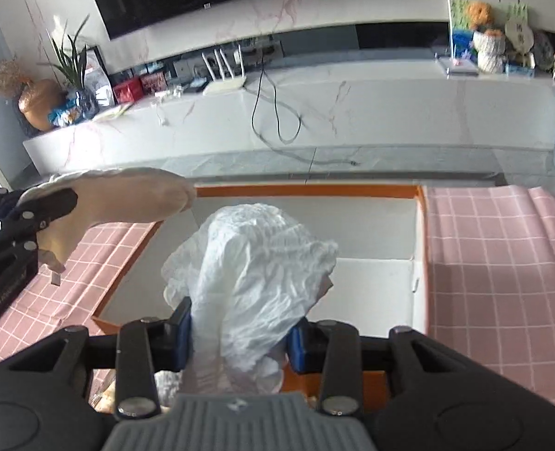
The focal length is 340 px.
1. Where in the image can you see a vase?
(40,100)
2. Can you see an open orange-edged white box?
Yes.
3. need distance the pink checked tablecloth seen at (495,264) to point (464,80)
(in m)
It's about 1.06 m.
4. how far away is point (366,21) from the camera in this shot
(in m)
It's 1.30 m away.
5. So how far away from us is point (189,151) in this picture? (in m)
Close to 1.70 m.
